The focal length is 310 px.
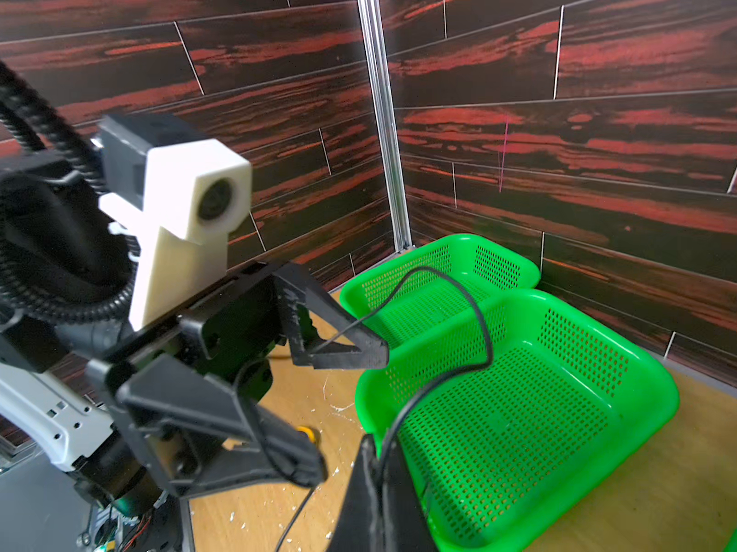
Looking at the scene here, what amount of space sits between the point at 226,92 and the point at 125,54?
6.57 inches

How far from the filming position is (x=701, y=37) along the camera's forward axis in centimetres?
34.4

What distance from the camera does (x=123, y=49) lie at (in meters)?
0.541

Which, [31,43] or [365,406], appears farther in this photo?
[31,43]

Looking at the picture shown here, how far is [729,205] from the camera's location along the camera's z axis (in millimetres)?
381

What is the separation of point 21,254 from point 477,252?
2.443 feet

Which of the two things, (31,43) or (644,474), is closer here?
(644,474)

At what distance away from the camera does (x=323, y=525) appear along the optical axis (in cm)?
42.2

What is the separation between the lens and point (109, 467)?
40.4cm

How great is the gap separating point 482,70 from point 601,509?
2.179ft

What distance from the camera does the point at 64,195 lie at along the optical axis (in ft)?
0.519

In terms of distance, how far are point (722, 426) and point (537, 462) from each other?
0.255 meters

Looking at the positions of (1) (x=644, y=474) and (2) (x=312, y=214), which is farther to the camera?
(2) (x=312, y=214)

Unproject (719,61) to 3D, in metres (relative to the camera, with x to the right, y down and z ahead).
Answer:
(0.398, -0.228, 0.340)

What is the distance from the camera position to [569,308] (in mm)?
500

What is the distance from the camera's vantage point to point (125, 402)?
123 mm

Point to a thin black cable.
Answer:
(475,307)

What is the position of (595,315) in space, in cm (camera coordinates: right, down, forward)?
(44.5, 7.3, 59.9)
